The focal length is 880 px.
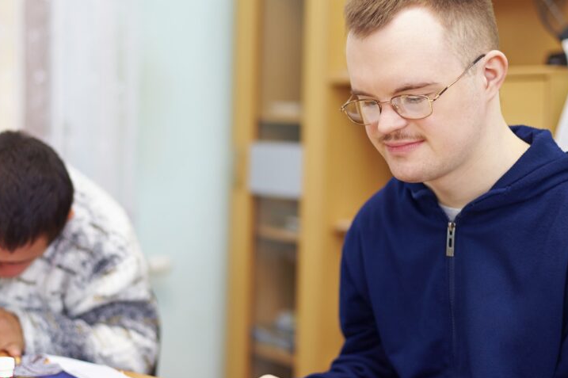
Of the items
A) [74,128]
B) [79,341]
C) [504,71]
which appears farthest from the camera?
[74,128]

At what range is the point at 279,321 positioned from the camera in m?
3.23

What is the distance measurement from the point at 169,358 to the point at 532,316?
228 cm

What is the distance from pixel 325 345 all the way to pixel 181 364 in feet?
2.09

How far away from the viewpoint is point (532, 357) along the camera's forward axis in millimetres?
1188

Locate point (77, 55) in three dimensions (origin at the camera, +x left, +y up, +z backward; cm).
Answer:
(68, 44, -289)

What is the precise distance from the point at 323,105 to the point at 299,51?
0.29 m

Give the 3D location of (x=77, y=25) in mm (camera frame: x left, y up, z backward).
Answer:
(676, 533, -2880)

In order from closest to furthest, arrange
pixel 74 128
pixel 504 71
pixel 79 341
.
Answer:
pixel 504 71 → pixel 79 341 → pixel 74 128

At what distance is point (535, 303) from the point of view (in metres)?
1.18

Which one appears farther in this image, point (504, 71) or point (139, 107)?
point (139, 107)

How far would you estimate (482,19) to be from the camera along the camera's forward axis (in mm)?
1266

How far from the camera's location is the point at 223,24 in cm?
335

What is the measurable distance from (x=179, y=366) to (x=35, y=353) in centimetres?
184

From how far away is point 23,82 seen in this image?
278cm

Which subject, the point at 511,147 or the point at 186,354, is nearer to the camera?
the point at 511,147

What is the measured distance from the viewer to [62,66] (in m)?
2.86

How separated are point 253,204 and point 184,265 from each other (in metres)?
0.34

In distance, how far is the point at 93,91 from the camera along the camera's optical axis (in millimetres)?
2937

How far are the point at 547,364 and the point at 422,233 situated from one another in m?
0.27

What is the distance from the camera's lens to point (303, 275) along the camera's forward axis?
3031 millimetres

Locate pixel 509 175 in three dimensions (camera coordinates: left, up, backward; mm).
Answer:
(-316, 19, -1239)

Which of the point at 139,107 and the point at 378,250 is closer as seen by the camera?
the point at 378,250
